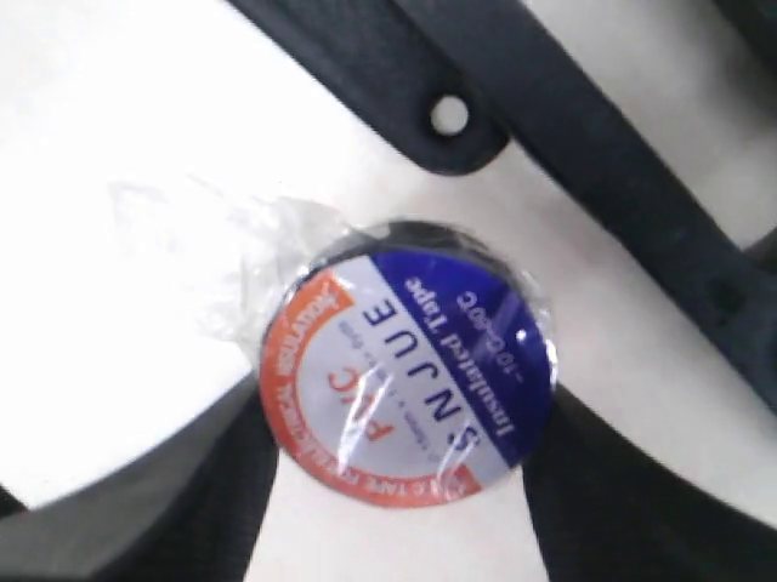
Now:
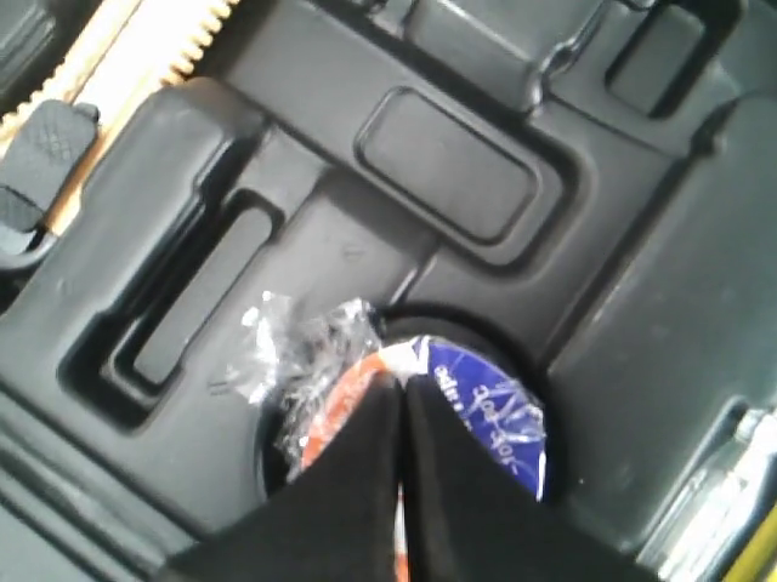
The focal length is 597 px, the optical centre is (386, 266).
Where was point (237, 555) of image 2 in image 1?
on the gripper
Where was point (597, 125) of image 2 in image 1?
out of view
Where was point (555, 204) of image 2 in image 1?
out of view
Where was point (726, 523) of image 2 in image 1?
out of view
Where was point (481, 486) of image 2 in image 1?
on the gripper
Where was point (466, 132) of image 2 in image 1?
out of view
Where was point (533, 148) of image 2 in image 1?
out of view
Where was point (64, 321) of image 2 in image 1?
out of view
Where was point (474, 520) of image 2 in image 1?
on the gripper
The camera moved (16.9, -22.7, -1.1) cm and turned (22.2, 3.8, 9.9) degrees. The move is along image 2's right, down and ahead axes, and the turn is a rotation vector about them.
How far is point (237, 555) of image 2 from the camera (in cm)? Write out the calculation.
Same point in image 1: it moves with the camera, so can't triangulate
Depth ≈ 5.7 cm
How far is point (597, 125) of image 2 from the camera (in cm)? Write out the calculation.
Same point in image 1: out of view, so can't triangulate
Depth ≈ 13.4 cm
